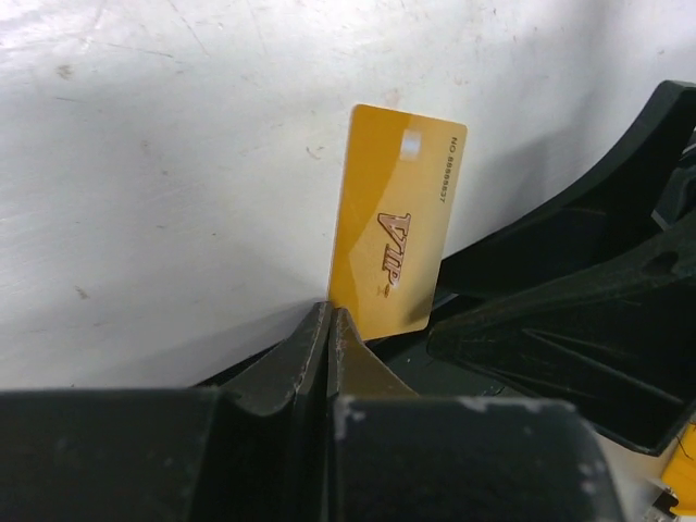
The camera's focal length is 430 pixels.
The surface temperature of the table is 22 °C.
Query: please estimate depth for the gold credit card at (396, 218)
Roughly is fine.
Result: 6 in
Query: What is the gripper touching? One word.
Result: Card
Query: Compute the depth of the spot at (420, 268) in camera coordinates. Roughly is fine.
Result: 7 in
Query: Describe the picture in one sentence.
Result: A black gripper is at the edge of a gold VIP card on a scuffed, pale surface.
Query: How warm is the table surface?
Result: 22 °C
